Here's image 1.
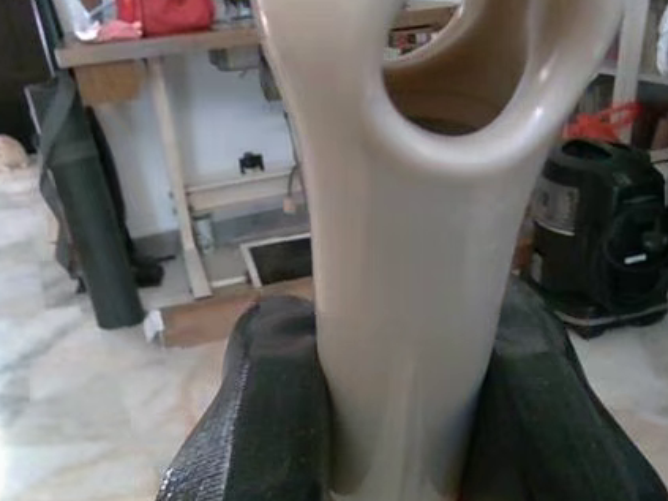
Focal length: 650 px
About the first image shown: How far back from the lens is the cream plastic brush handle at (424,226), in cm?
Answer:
6.1 cm.
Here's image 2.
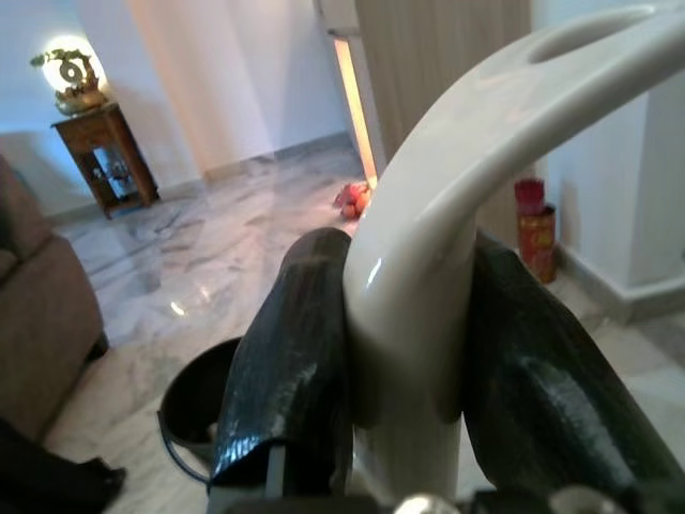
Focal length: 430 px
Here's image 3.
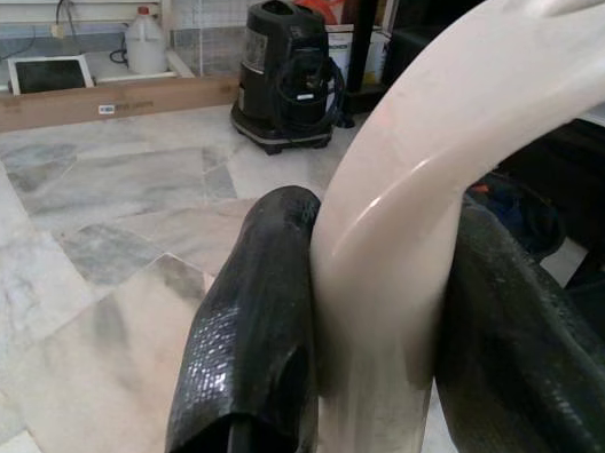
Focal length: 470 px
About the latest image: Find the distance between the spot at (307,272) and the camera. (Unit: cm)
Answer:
6.7 cm.
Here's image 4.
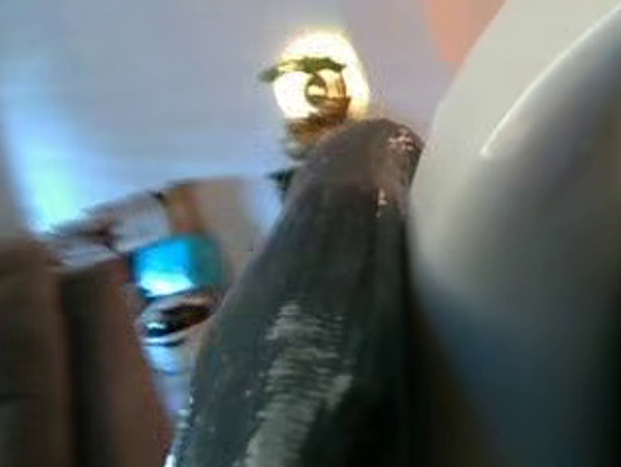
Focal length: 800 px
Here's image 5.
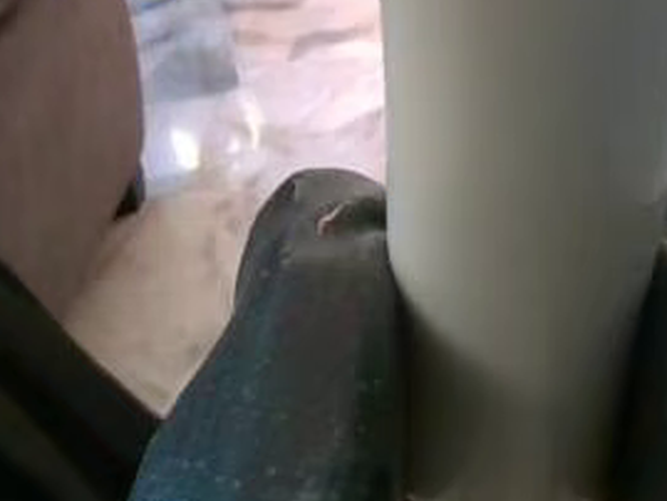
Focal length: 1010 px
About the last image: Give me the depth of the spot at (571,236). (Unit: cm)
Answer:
6.7 cm.
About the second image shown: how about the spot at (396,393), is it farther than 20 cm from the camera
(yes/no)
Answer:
No.
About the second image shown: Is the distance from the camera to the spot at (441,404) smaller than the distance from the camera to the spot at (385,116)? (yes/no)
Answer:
Yes.
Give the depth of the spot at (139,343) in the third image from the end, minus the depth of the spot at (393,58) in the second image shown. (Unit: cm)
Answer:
-20.8 cm.
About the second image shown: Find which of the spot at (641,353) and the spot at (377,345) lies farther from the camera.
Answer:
The spot at (641,353).
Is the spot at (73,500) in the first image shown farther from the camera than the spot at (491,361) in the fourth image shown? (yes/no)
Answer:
Yes.
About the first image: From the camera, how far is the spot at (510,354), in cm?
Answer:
7.6 cm.
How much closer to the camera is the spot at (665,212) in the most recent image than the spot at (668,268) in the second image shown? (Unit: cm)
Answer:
90.7 cm.
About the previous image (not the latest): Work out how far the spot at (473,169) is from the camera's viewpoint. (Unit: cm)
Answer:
5.9 cm.
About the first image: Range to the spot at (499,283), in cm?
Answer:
6.8 cm.
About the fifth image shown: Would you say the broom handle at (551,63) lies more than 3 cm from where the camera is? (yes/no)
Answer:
Yes.
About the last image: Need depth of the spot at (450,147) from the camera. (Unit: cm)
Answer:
6.5 cm.
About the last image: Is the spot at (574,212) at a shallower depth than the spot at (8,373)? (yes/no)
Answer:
Yes.
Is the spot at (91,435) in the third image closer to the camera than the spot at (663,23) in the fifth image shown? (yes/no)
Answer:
No.
